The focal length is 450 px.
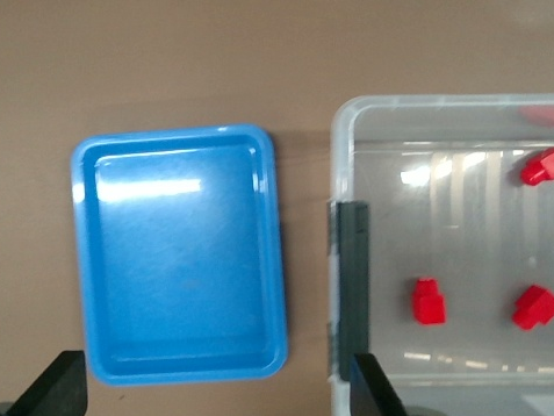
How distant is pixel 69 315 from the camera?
0.602 metres

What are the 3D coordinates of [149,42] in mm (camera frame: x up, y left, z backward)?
(223, 173, -596)

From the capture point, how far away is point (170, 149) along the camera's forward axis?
1.955ft

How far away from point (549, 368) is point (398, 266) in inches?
9.84

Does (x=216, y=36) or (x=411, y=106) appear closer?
(x=411, y=106)

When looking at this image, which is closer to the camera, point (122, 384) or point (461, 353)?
point (122, 384)

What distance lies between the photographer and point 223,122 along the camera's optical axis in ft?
1.980

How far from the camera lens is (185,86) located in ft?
1.967

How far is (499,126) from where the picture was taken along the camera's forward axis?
53.5cm

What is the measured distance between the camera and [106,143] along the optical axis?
1.871 feet

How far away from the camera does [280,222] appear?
61.1cm

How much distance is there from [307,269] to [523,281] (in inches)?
11.51

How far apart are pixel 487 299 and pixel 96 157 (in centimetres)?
56.0

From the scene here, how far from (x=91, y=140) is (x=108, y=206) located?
0.301ft

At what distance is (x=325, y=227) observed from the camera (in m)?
0.614

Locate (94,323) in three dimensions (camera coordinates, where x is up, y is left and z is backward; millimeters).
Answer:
(-154, 243, -582)

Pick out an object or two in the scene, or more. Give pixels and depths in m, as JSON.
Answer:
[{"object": "clip", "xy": [350, 274], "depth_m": 0.444}, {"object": "red block", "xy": [426, 301], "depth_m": 0.586}]
